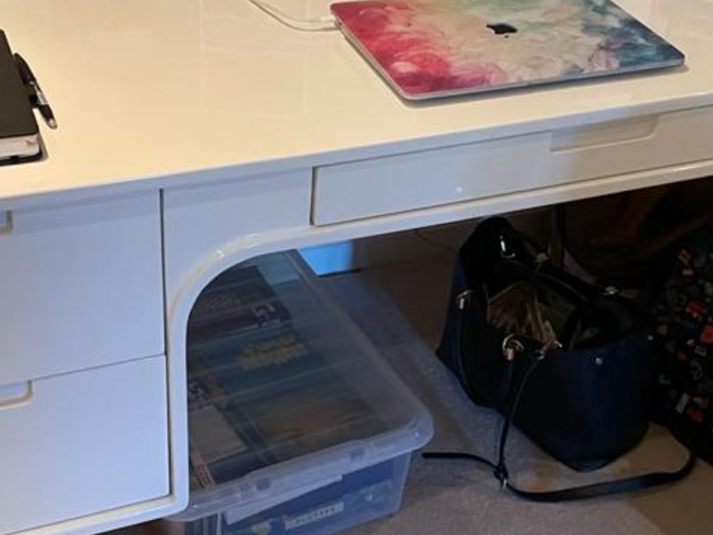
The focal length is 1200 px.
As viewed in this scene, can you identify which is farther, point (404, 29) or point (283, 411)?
point (283, 411)

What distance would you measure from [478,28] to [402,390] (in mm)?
579

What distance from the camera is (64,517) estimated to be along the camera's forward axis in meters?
1.24

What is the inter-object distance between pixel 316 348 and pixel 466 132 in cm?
69

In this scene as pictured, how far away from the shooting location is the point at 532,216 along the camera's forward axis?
7.66 ft

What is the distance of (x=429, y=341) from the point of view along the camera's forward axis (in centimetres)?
210

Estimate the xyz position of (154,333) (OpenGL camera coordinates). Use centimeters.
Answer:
(-19, -6, -115)

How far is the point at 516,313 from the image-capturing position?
187cm

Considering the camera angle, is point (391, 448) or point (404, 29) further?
point (391, 448)

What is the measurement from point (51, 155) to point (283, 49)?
1.06ft

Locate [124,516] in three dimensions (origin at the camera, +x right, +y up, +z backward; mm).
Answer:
(-244, -261, -1262)

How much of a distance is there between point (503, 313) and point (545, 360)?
0.14 metres

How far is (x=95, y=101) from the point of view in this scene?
1.15m

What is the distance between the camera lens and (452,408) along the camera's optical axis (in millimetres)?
1951

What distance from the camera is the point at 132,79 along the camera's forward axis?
47.1 inches

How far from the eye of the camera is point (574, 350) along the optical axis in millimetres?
1755

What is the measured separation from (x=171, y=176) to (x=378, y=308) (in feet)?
3.78

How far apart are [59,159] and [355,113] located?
0.29 m

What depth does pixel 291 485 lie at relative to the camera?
159 centimetres

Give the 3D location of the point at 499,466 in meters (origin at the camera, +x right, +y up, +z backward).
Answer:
(0.21, -0.30, -1.82)
